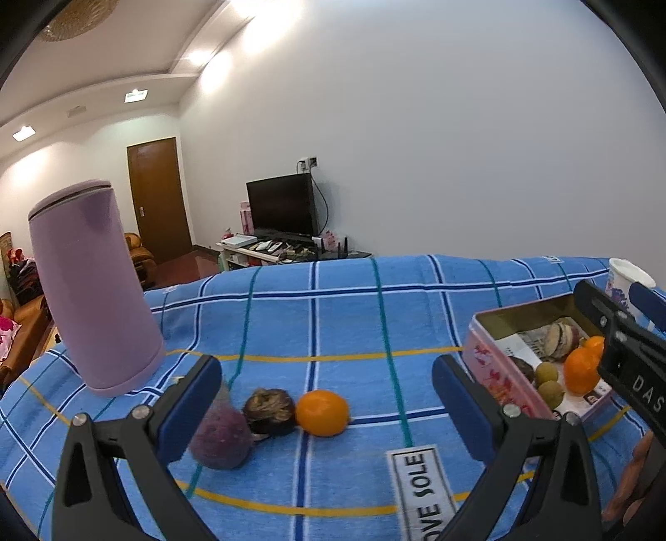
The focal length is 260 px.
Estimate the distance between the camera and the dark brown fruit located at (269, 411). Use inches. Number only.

6.7

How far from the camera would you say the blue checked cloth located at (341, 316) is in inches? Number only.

11.2

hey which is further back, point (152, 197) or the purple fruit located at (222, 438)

point (152, 197)

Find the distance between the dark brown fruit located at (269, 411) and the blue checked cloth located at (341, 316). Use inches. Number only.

5.5

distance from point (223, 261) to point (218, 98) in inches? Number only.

76.5

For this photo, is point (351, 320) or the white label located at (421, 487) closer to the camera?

white label located at (421, 487)

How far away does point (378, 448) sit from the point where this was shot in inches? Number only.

6.1

